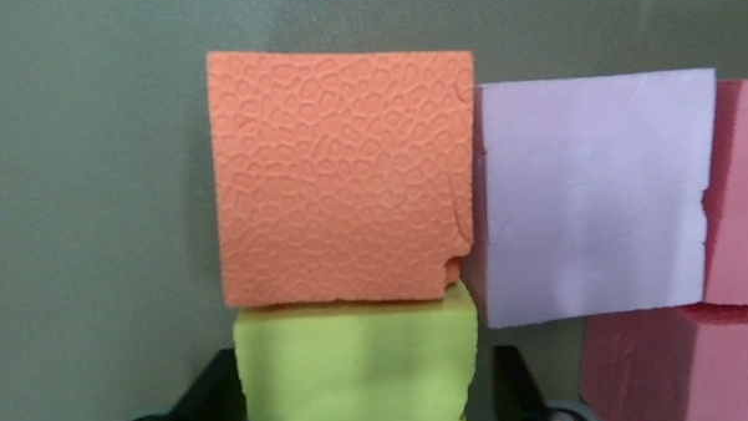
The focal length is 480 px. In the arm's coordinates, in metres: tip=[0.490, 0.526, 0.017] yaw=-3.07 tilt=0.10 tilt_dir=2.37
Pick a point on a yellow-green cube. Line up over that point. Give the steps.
Yellow-green cube: pixel (359, 392)
Spot straight below the gripper: (369, 358)
Error right in the picture ≈ -0.003 m
Error up in the picture ≈ 0.015 m, ignoring height (the point only appears below the landing spot because of the viewpoint)
Picture right, in the arm's axes = (cos(yaw), sin(yaw)) = (cos(-3.07), sin(-3.07)) = (-0.997, -0.072)
Picture up, in the arm's axes = (-sin(yaw), cos(yaw)) = (0.072, -0.997)
Move = error right × picture right + error up × picture up = -0.003 × (-0.997, -0.072) + 0.015 × (0.072, -0.997) = (0.004, -0.015) m
New position = tip + move = (0.490, 0.526) + (0.004, -0.015) = (0.494, 0.511) m
Distance to move = √(0.004² + (-0.015)²) = 0.016 m
Lined up to begin with (within 0.02 m)? 0.016 < 0.02, so yes
